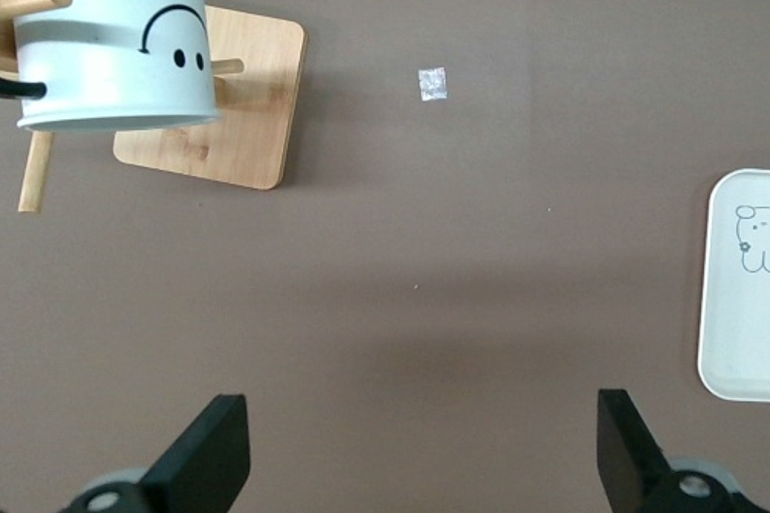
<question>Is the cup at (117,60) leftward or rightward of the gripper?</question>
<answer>Relative to my fingers, the cup at (117,60) is on my left.</answer>
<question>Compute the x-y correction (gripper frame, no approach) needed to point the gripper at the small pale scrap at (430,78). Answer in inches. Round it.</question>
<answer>In gripper coordinates, pointing the fingers straight at the small pale scrap at (430,78) calls for a shift of 1 in to the left and 5 in up.</answer>
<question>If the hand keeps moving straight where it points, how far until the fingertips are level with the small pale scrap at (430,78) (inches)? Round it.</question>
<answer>Counting only the direction the gripper points, the small pale scrap at (430,78) is ahead of the jaw tips by 16 in.</answer>
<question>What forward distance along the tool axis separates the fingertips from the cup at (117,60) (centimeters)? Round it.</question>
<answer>Moving straight along its axis, the tool tip reaches the level of the cup at (117,60) after 12 cm.</answer>
